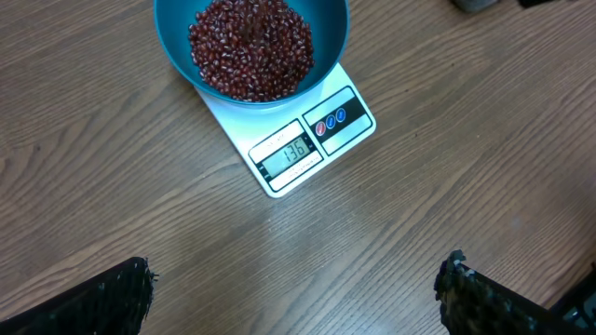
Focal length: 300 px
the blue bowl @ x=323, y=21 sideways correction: Right by 2.5cm.
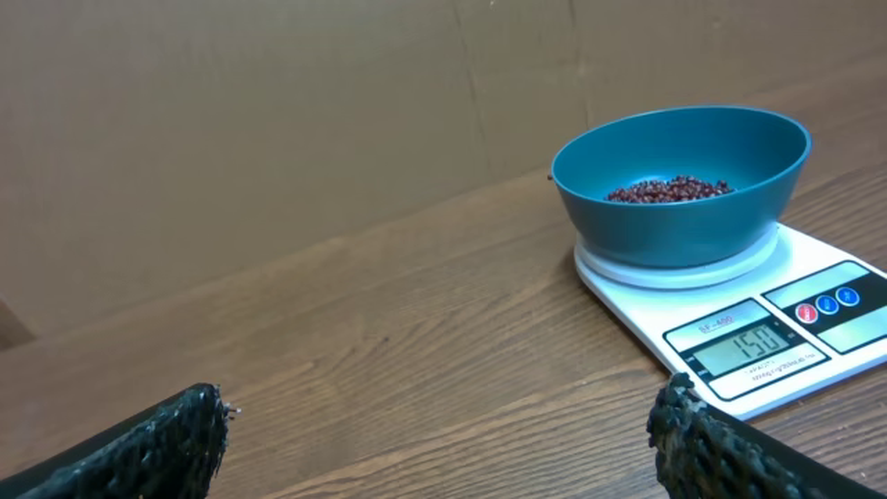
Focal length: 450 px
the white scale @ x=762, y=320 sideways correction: Right by 19.7cm.
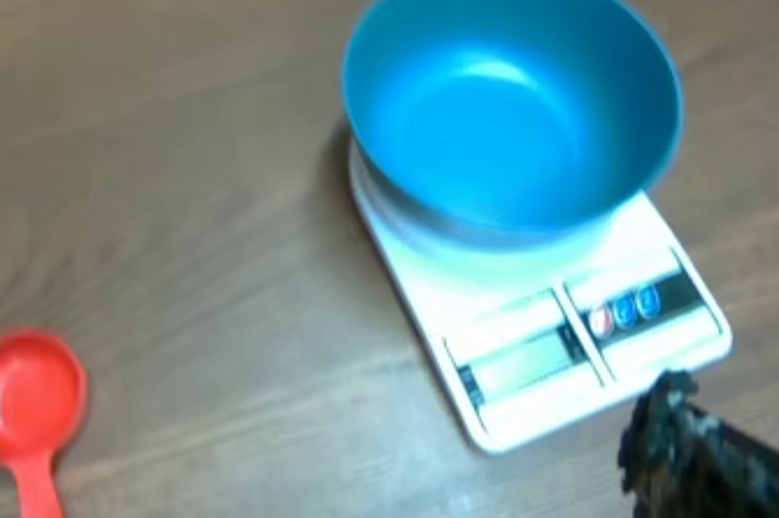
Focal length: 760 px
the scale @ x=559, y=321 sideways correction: Right by 14.8cm.
